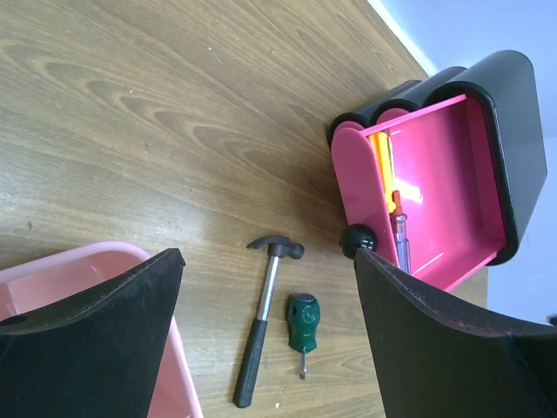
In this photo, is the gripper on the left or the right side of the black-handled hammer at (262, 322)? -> Right.
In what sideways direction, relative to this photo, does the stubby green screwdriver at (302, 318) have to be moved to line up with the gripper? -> Left.
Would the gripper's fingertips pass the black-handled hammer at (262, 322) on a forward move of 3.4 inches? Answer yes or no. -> Yes.
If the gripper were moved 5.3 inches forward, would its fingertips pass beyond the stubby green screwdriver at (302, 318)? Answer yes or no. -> Yes.
